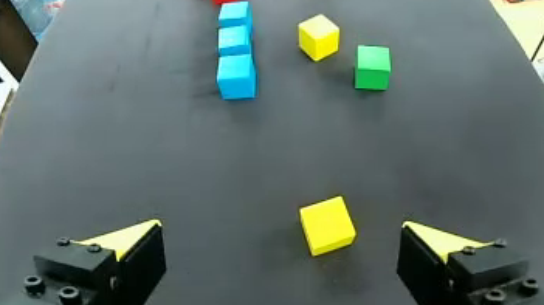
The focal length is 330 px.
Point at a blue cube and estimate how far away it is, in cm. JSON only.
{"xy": [236, 70], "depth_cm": 29.0}
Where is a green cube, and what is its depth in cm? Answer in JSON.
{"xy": [374, 68], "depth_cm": 28.0}
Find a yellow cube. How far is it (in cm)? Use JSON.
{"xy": [329, 228], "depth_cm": 20.4}
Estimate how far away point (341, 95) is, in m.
0.302
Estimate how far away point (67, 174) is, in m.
0.272
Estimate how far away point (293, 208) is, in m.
0.242
